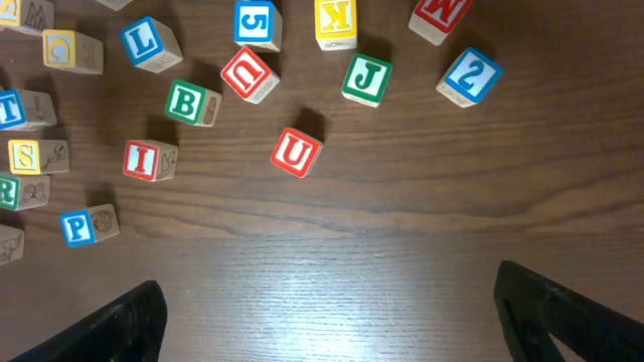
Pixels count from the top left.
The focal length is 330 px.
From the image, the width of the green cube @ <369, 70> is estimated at 1.2 inches.
